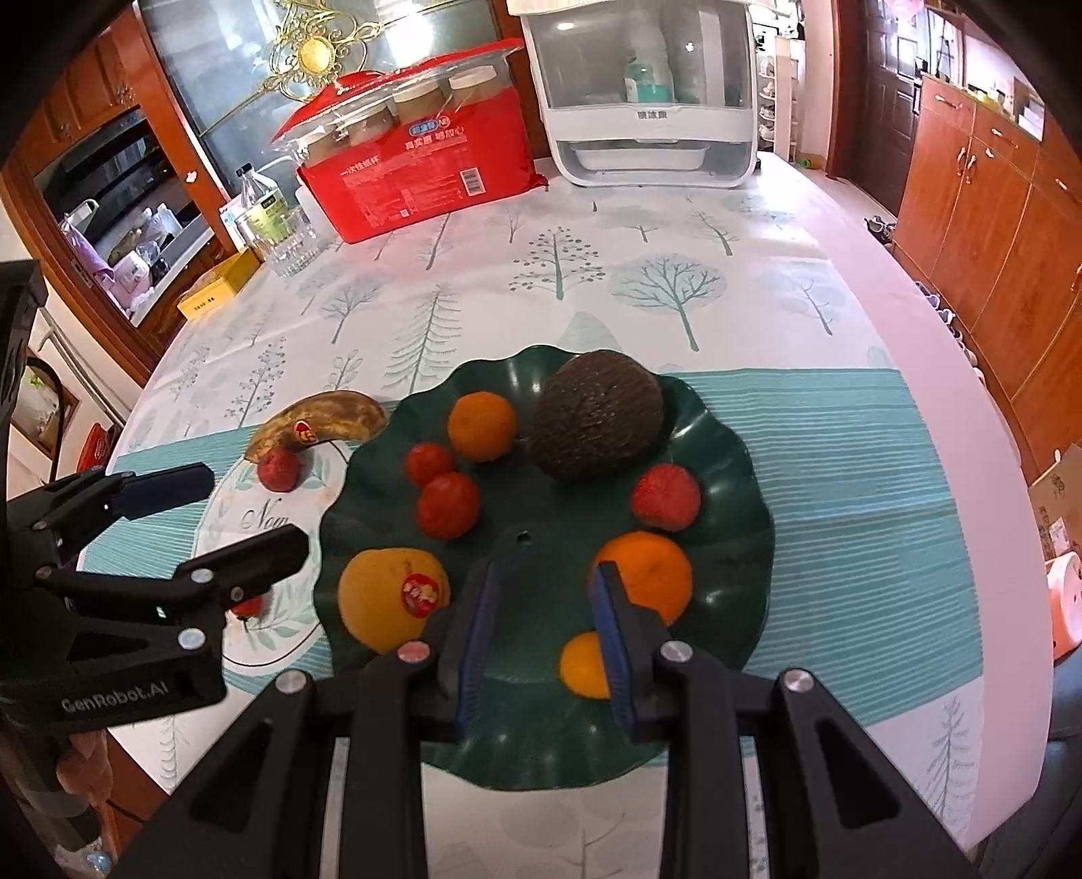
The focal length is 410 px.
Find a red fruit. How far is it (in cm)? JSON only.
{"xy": [667, 499], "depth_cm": 18.2}
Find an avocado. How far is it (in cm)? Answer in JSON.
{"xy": [599, 416], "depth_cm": 18.6}
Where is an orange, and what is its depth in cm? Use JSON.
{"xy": [655, 568], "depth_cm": 16.2}
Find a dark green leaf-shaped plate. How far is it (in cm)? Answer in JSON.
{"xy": [531, 737], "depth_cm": 15.5}
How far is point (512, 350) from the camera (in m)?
0.299
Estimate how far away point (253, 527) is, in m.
0.266
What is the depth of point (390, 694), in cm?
6.2
